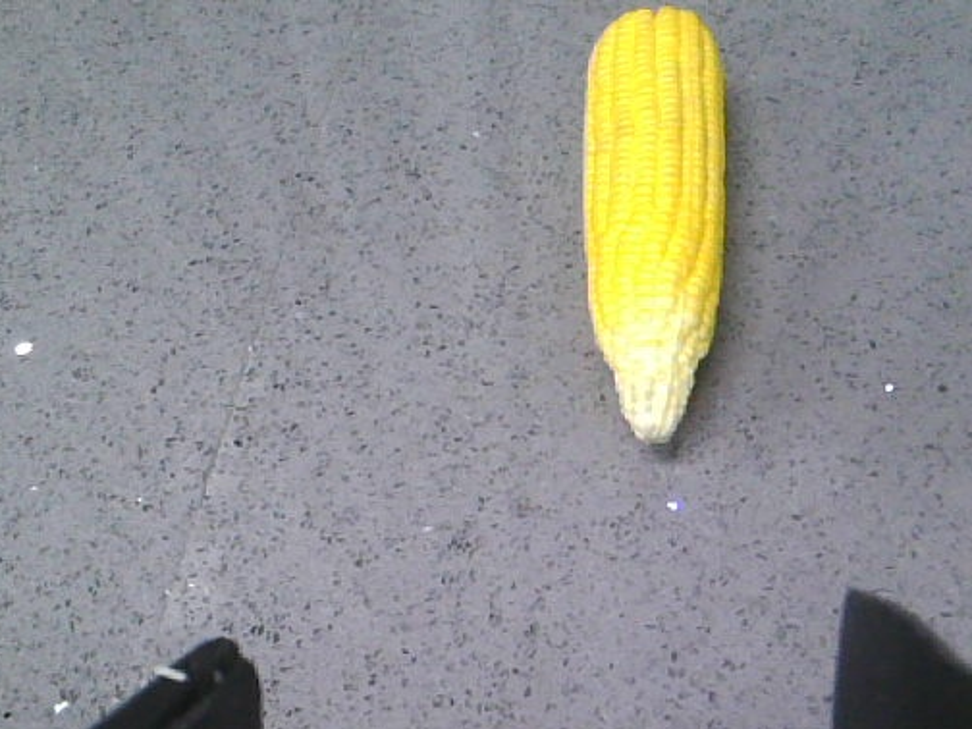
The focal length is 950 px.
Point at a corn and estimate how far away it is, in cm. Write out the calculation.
Location: (654, 105)
Endpoints: (585, 225), (724, 225)
Apparent size = 724 - 585 = 139 px
Physical size ≈ 4.6 cm
Distance = focal length × physical size / apparent size = 950 × 4.6 / 139 = 31.4 cm
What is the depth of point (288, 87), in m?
0.408
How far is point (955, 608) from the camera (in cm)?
27.9
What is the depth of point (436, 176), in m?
0.378
